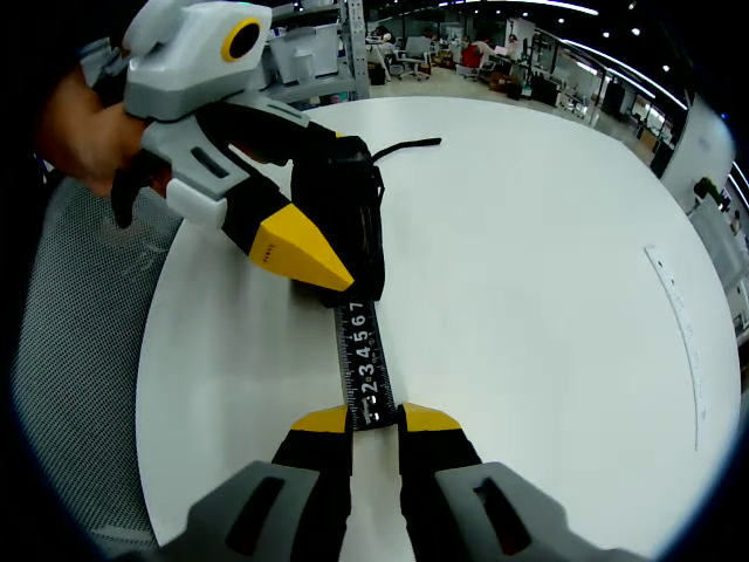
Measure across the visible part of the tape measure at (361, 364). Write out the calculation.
Real size ~ 2.4 cm
Endpoints: (341, 369), (383, 360)
Apparent size = sqrt((383 - 341)**2 + (369 - 360)**2) = 43 px
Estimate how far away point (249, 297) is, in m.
0.17
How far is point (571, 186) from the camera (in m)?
0.23
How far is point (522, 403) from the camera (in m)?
0.12
